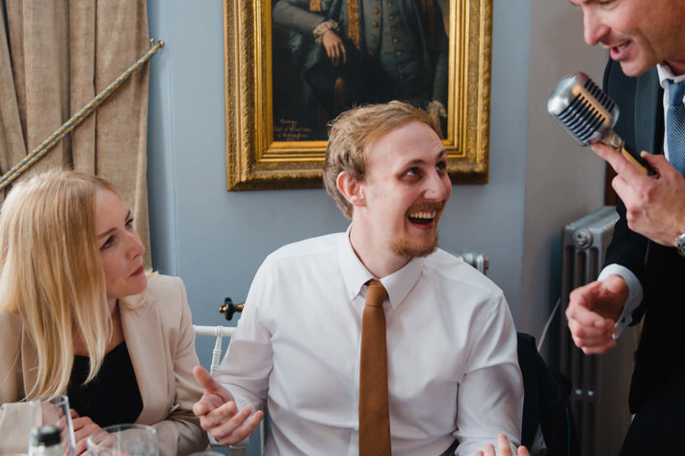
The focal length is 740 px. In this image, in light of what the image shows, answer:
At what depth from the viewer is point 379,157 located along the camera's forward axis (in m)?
1.91

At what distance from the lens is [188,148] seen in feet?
8.06

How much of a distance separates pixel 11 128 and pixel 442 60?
1.38m

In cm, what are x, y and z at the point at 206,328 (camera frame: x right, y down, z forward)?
(-38, 29, 213)

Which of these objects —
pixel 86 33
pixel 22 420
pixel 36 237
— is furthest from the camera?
pixel 86 33

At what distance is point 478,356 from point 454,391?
10 centimetres

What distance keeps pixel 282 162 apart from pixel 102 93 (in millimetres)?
597

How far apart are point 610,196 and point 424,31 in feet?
5.95

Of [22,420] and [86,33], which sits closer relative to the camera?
[22,420]

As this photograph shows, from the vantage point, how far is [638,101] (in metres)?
1.71

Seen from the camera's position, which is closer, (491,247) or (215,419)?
(215,419)

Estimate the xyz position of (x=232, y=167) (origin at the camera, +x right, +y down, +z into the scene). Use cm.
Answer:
(-36, -20, 244)

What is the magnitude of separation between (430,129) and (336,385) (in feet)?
2.31

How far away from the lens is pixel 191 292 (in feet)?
8.27

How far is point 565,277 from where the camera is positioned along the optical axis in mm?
2817

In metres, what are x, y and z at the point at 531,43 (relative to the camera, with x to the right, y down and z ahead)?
(0.65, -0.64, 2.52)

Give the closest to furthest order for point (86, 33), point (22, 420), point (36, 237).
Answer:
point (22, 420) → point (36, 237) → point (86, 33)

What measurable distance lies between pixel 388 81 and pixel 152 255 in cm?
98

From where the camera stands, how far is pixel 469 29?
8.02ft

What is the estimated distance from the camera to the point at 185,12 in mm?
2392

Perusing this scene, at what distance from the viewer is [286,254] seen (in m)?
1.95

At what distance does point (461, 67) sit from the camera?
8.11 ft
